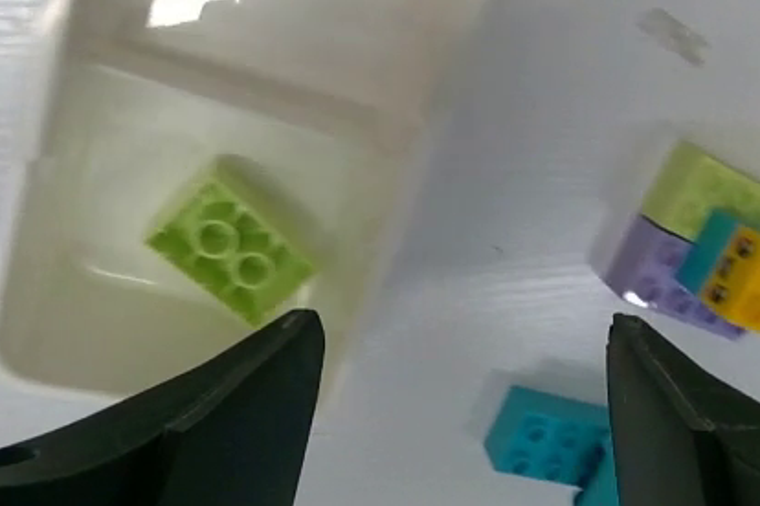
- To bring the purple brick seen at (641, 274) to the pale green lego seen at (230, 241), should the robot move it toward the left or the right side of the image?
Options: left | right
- left
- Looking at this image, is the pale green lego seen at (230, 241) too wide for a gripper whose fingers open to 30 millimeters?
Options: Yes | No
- Yes
